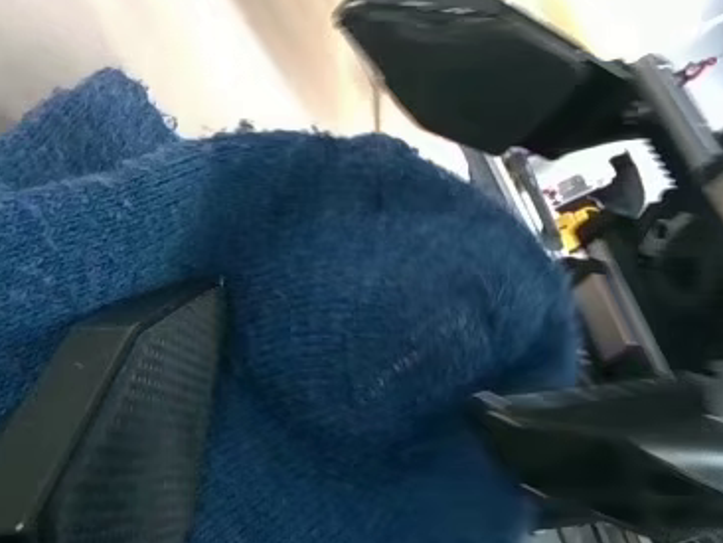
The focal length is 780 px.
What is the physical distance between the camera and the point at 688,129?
0.478 ft

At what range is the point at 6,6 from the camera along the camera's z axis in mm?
133

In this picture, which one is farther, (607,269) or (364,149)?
(607,269)

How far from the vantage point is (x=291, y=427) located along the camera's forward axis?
0.10 m

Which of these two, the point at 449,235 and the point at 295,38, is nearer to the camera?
the point at 449,235

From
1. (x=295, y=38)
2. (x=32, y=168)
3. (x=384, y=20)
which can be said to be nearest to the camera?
(x=32, y=168)

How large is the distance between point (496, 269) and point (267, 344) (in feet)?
0.11

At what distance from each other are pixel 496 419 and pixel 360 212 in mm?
34

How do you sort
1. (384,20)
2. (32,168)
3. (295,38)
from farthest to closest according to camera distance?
(295,38), (384,20), (32,168)

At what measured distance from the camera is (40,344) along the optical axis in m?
0.08

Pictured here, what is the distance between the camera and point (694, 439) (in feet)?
0.34

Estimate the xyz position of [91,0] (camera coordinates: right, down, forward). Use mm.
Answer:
(-56, -56, 162)

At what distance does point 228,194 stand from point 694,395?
2.82 inches

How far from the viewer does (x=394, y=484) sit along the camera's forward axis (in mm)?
106

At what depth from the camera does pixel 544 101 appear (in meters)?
0.15

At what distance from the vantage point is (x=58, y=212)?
88mm

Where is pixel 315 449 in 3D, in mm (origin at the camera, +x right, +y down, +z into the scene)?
(-6, 24, 104)

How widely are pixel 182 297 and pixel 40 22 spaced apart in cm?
7.9

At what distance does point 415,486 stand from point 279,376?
24 mm

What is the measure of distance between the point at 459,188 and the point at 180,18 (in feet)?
0.40

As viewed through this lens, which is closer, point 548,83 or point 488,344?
point 488,344

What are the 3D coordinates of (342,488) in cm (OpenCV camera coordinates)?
(-0.2, 2.9, 10.3)

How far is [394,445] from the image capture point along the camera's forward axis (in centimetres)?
10.6
